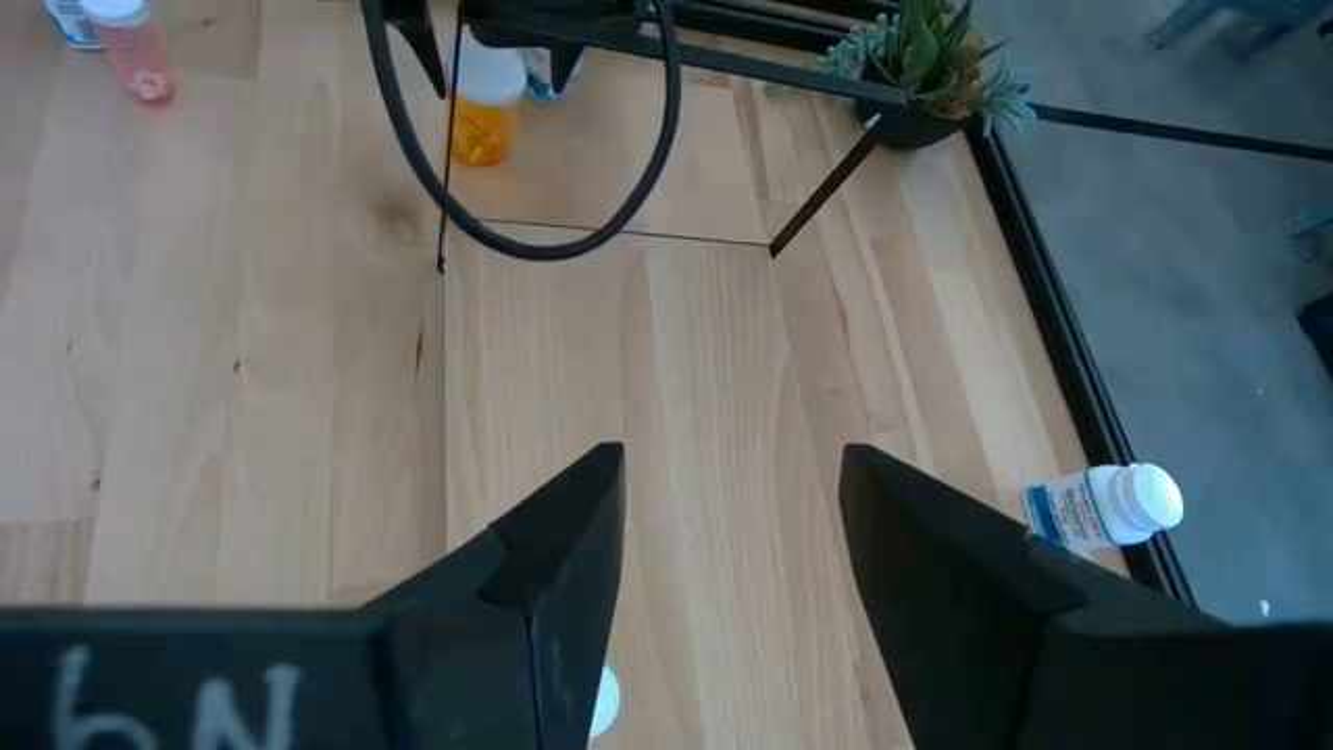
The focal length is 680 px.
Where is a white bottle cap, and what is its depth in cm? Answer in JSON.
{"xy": [1154, 507], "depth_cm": 40.5}
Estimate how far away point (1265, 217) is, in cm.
249.9
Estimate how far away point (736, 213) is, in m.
0.497
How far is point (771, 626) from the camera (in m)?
0.336
